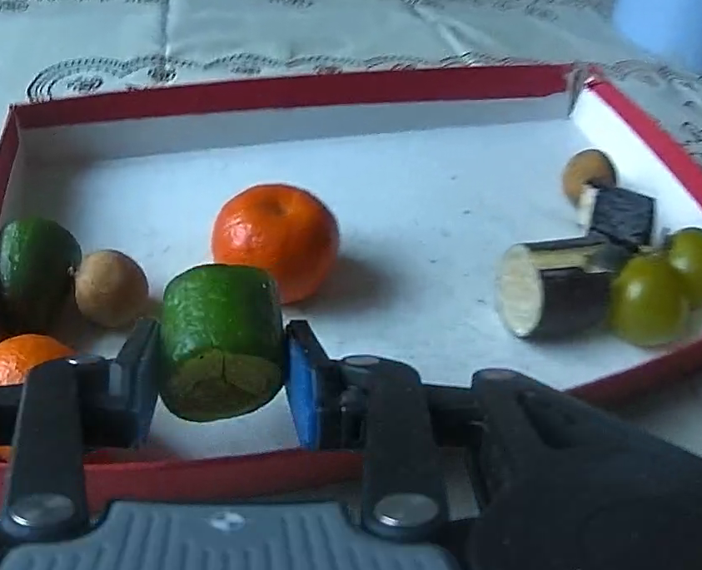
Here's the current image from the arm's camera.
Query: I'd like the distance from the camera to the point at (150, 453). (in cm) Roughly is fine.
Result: 17
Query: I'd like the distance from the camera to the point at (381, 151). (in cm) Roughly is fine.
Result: 30
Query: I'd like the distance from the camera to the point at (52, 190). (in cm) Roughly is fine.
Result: 25
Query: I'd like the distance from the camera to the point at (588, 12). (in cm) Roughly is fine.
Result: 54
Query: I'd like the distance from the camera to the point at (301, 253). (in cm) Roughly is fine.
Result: 20
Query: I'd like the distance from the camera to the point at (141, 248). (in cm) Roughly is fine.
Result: 23
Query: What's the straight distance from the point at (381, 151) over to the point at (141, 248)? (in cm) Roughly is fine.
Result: 13
